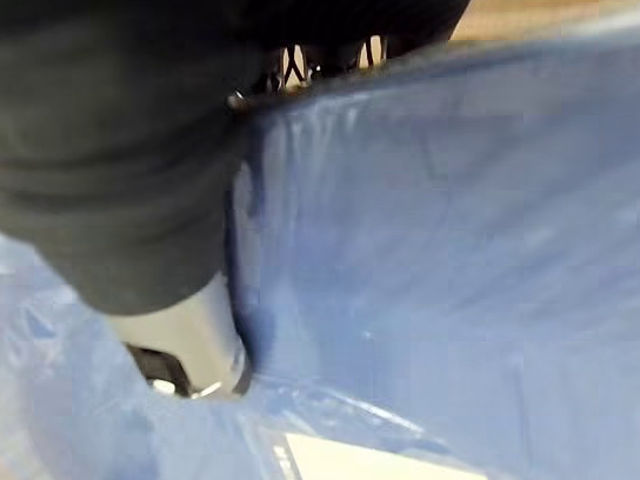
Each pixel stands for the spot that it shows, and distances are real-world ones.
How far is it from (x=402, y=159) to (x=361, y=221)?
0.147 feet

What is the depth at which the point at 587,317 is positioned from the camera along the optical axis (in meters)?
0.13

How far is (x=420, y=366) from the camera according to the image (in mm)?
174

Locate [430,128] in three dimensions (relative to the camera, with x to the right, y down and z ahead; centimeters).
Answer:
(2.6, -2.7, 9.0)

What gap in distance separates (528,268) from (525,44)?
71 mm

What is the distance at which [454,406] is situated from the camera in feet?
0.59

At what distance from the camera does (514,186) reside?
106 mm

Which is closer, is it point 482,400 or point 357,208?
point 357,208

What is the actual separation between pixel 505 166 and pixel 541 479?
17.5 centimetres

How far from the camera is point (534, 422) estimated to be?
169 millimetres

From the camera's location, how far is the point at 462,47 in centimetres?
10.3

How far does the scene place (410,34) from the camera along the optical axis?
0.09 metres

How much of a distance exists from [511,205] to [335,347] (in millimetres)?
109

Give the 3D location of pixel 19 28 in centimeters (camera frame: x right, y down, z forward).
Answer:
(-7.2, -5.1, 8.2)

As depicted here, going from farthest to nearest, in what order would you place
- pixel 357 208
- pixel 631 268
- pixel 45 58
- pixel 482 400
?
1. pixel 482 400
2. pixel 357 208
3. pixel 631 268
4. pixel 45 58

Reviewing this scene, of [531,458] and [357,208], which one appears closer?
[357,208]

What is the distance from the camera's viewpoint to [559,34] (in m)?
0.11

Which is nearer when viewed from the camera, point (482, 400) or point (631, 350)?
point (631, 350)

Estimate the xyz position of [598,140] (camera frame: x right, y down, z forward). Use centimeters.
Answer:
(8.0, -2.8, 11.2)

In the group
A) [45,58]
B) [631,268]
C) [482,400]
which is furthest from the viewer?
[482,400]

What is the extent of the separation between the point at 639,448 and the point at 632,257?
3.93 inches

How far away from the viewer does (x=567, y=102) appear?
0.11 metres

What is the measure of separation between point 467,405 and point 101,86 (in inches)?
7.81
